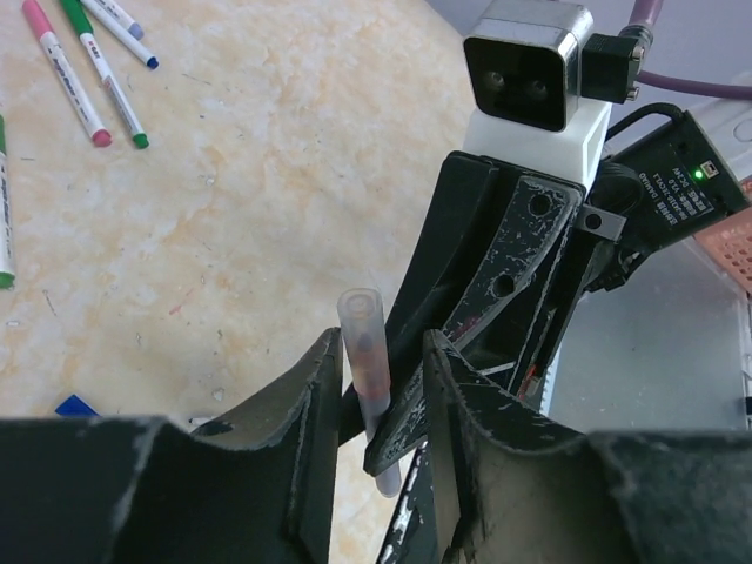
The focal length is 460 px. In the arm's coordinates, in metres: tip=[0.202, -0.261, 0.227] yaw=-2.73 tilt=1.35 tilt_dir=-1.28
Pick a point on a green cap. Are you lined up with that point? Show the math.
Green cap: at (76, 22)
Spot straight below the gripper: (246, 428)
Offset right in the picture ≈ -0.176 m
Offset up in the picture ≈ 0.286 m
Picture right, in the arm's axes = (cos(yaw), sin(yaw)) = (cos(-2.73), sin(-2.73)) = (-0.916, -0.400)
Picture up, in the arm's axes = (-sin(yaw), cos(yaw)) = (0.400, -0.916)
Move = offset right · picture right + offset up · picture up = -0.176 · (-0.916, -0.400) + 0.286 · (0.400, -0.916) = (0.276, -0.192) m
Goal = tip + move = (0.202, -0.261) + (0.276, -0.192) = (0.478, -0.453) m
Length of the move = √(0.276² + (-0.192)²) = 0.336 m
Lined up (within 0.02 m)? 0.336 ≥ 0.02, so no
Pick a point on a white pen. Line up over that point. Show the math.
White pen: at (145, 55)
Spot straight below the gripper: (246, 428)
Offset right in the picture ≈ -0.127 m
Offset up in the picture ≈ 0.282 m
Picture right, in the arm's axes = (cos(yaw), sin(yaw)) = (cos(-2.73), sin(-2.73)) = (-0.916, -0.400)
Picture up, in the arm's axes = (-sin(yaw), cos(yaw)) = (0.400, -0.916)
Move = offset right · picture right + offset up · picture up = -0.127 · (-0.916, -0.400) + 0.282 · (0.400, -0.916) = (0.229, -0.208) m
Goal = tip + move = (0.202, -0.261) + (0.229, -0.208) = (0.431, -0.469) m
Length of the move = √(0.229² + (-0.208)²) = 0.309 m
Lined up already (within 0.02 m)? 0.309 ≥ 0.02, so no
